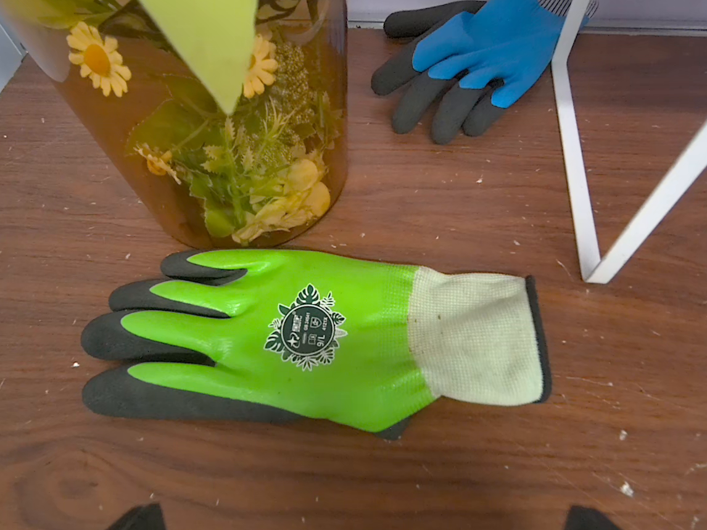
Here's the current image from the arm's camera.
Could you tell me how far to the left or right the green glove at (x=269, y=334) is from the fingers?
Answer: Left 2 inches.
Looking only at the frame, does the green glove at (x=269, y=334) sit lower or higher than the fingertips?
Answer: Higher.
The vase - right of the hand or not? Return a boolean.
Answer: False
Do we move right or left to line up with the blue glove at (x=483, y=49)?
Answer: Right.
